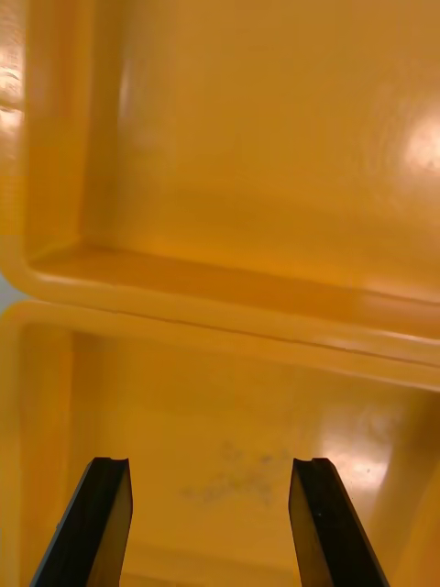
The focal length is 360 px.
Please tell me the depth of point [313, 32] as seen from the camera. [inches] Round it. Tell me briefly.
Close to 8 inches.
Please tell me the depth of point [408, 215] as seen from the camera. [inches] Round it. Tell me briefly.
Close to 9 inches.
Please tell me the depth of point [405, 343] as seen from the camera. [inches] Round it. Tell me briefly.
Close to 8 inches.
